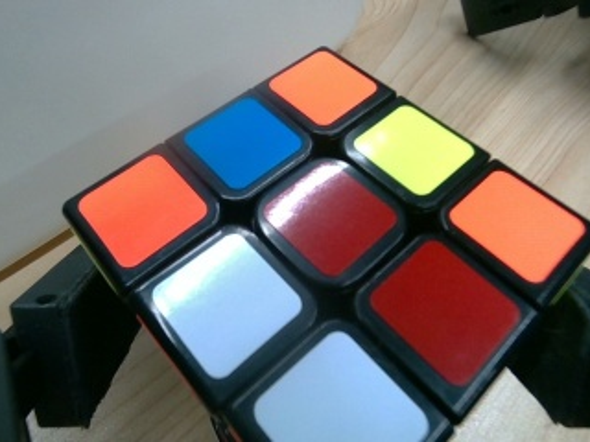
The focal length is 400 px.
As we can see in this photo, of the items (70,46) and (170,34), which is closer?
(70,46)

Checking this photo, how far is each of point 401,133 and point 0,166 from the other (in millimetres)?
96

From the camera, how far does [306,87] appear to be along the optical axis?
0.064 meters

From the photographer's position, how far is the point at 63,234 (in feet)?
0.468

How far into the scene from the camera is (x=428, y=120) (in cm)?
6.3

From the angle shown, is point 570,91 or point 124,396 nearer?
point 124,396

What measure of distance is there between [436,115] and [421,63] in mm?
40

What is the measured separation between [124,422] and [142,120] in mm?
93

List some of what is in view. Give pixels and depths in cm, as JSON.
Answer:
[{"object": "bin wall", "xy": [10, 120], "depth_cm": 8.9}, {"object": "cube", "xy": [332, 242], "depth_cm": 5.0}]

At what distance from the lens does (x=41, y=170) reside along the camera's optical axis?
4.13 inches

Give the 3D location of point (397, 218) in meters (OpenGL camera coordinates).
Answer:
(0.013, 0.000, -0.053)

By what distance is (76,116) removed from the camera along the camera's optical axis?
0.336 feet

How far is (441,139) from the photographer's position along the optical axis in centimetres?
6.1

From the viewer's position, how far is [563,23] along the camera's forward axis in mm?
273

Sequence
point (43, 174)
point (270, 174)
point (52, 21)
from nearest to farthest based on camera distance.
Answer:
point (270, 174) < point (52, 21) < point (43, 174)

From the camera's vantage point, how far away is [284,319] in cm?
4.5

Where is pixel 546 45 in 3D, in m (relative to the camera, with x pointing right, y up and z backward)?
(0.154, 0.108, -0.258)

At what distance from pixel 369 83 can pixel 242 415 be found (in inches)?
2.03
